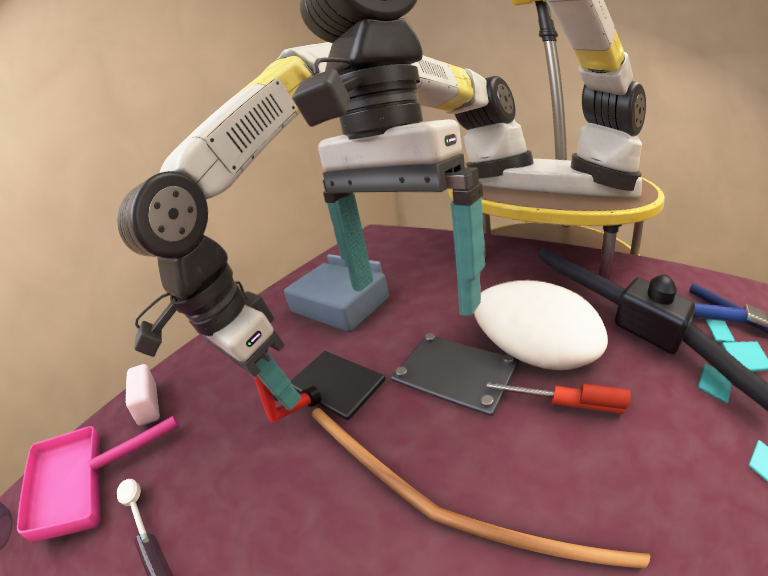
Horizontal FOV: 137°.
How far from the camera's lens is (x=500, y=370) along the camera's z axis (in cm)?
42.0

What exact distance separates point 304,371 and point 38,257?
135.8 cm

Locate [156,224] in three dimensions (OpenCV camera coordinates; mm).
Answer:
(-176, -49, 201)

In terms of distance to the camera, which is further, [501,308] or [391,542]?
[501,308]

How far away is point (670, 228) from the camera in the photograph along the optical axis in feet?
4.79

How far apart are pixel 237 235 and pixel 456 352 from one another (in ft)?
4.90

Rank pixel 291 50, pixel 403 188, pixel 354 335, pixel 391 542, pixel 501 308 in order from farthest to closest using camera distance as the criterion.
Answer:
pixel 354 335 → pixel 501 308 → pixel 291 50 → pixel 391 542 → pixel 403 188

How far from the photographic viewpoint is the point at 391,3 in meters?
0.16

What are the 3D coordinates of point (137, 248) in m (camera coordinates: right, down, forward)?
(-0.207, -0.033, 0.212)

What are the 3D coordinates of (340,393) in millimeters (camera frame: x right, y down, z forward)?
(-62, 150, 435)

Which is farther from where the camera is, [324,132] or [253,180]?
[324,132]

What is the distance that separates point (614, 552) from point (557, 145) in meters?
0.93

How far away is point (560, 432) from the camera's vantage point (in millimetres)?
318

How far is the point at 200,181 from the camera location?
233 mm

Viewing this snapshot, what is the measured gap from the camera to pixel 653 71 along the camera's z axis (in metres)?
1.07

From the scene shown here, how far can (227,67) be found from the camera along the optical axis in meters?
1.28

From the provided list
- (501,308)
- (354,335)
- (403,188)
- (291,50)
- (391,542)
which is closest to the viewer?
(403,188)

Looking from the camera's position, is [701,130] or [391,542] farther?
[701,130]

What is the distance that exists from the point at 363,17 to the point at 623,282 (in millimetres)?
658

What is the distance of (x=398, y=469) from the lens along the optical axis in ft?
1.07

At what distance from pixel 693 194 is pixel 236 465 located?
2.44 metres

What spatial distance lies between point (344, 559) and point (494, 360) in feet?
1.08

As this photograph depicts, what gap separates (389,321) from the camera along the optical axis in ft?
1.92
